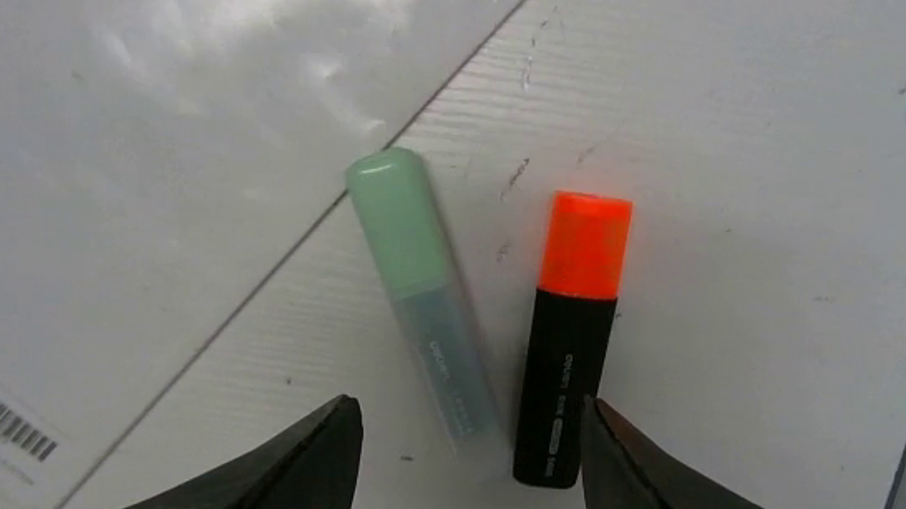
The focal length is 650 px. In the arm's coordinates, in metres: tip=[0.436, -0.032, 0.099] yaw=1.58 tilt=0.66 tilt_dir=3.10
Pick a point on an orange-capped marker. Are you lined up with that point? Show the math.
Orange-capped marker: at (574, 302)
Going straight down, the gripper lands at: (469, 342)
Gap right in the image ≈ 0.034 m
Gap up in the image ≈ 0.014 m
Image right, in the arm's axes = (cos(yaw), sin(yaw)) = (cos(1.58), sin(1.58)) = (-0.009, 1.000)
Image up, in the arm's axes = (-sin(yaw), cos(yaw)) = (-1.000, -0.009)
Move = gap right * image right + gap up * image up = 0.034 * (-0.009, 1.000) + 0.014 * (-1.000, -0.009) = (-0.014, 0.034) m
Target = tip + move = (0.436, -0.032) + (-0.014, 0.034) = (0.422, 0.002) m
Distance to move = sqrt((-0.014)^2 + 0.034^2) = 0.037 m
Lined up (within 0.02 m)? 0.037 >= 0.02, so no
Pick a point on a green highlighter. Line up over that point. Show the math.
Green highlighter: at (390, 191)
Going straight down, the gripper lands at: (469, 342)
Gap right in the image ≈ -0.025 m
Gap up in the image ≈ 0.049 m
Image right, in the arm's axes = (cos(yaw), sin(yaw)) = (cos(1.58), sin(1.58)) = (-0.009, 1.000)
Image up, in the arm's axes = (-sin(yaw), cos(yaw)) = (-1.000, -0.009)
Move = gap right * image right + gap up * image up = -0.025 * (-0.009, 1.000) + 0.049 * (-1.000, -0.009) = (-0.049, -0.025) m
Target = tip + move = (0.436, -0.032) + (-0.049, -0.025) = (0.387, -0.057) m
Distance to move = sqrt((-0.049)^2 + (-0.025)^2) = 0.055 m
Lined up before moving (within 0.02 m)? 0.055 >= 0.02, so no
